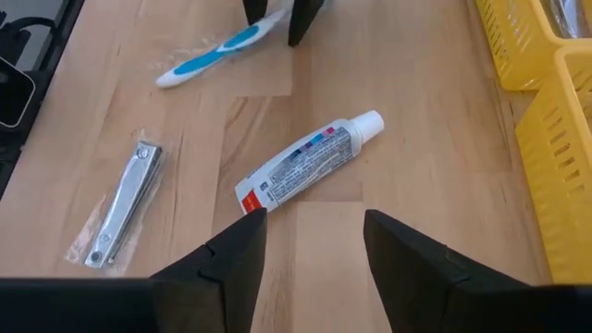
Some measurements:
(1) Would pushing the wrapped metal nail clipper away from the white toothpaste tube send it rightward in this image?
Solution: no
(2) Making a two-panel strip of the white toothpaste tube and the wrapped metal nail clipper arranged as they are in the photo, which panel goes on the left, the white toothpaste tube or the wrapped metal nail clipper?
Solution: the wrapped metal nail clipper
